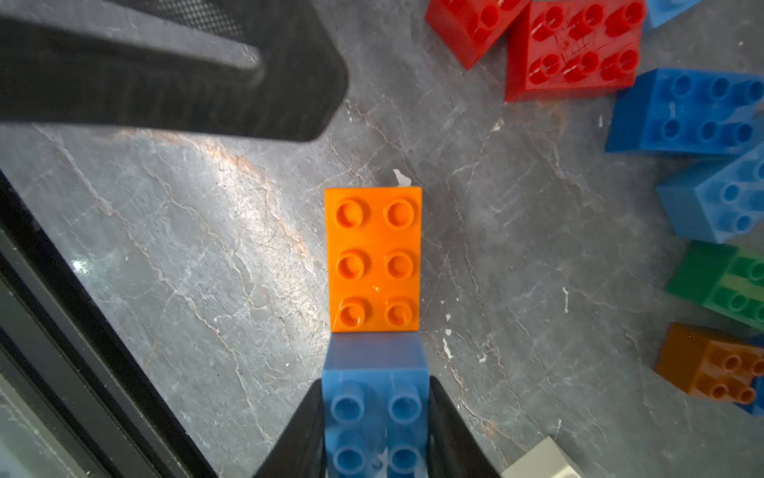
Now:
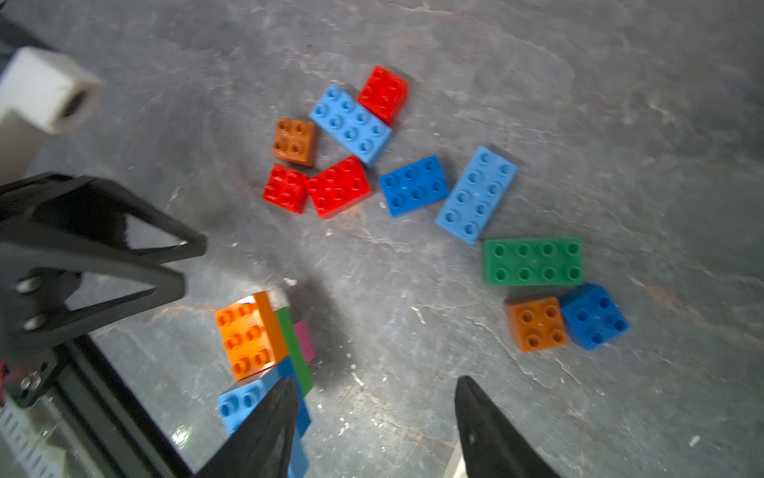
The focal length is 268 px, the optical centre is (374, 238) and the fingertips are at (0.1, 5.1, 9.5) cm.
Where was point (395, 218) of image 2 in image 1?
[607, 153]
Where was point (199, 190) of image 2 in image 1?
out of view
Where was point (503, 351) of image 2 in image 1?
[636, 374]
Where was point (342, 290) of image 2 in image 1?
[479, 227]
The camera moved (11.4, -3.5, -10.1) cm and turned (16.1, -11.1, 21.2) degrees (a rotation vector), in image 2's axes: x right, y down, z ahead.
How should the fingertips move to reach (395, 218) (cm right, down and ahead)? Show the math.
In image 1: (607, 153)
Lens distortion: small
With the camera's turn undone = (607, 153) rotated by (-16.1, 11.1, -21.2) degrees = (644, 127)
Shift in x = 644 - 395 = 249 px
Pixels from centre = 644 - 374 = 270 px
Depth = (focal length * move right - pixels from centre * move ahead) / shift = (268 * 11.4 - 270 * (-10.1)) / 249 = (3055.2 - (-2727)) / 249 = 5782.2 / 249 = 23.2 cm
Right of the camera = (x - centre x) * depth / focal length = (395 - 374) * 23.2 / 268 = 1.8 cm
Down from the camera = (y - centre y) * depth / focal length = (218 - 238) * 23.2 / 268 = -1.7 cm
From the fingertips = (right, down, depth) - fingertips = (1.8, -1.7, 23.2) - (0.1, 5.1, 9.5) = (1.7, -6.8, 13.7) cm
Would the fingertips close on that exact spot? no
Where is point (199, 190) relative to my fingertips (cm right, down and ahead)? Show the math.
In image 1: out of view, so can't triangulate
Depth by eye ≈ 26.0 cm
Right of the camera ≈ -17.1 cm
Down from the camera ≈ -4.3 cm
From the fingertips = (right, down, depth) - fingertips = (-17.1, -4.3, 26.0) - (0.1, 5.1, 9.5) = (-17.2, -9.4, 16.5) cm
Would the fingertips close on that exact spot? no
